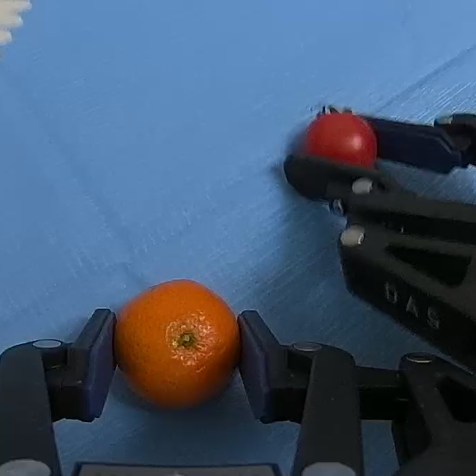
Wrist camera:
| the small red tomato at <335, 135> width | 2.8 cm |
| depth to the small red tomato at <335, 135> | 19.0 cm |
